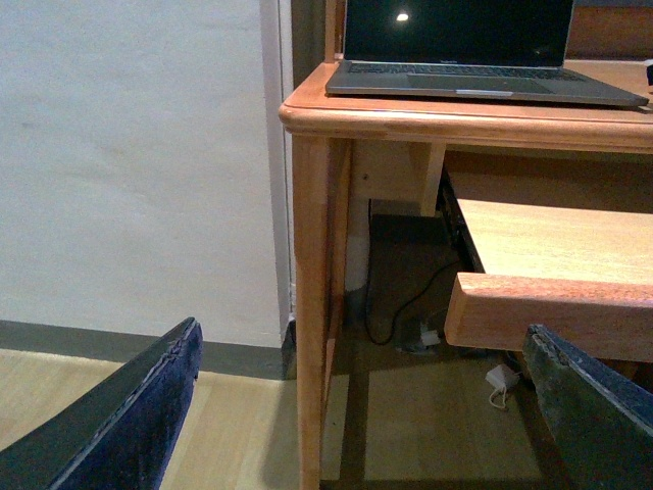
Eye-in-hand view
Is the desk leg at (311,307) right of the gripper or left of it?
Left.

Please report the distance between the lens and the desk leg at (311,307). Measure in meters.
0.502 m.

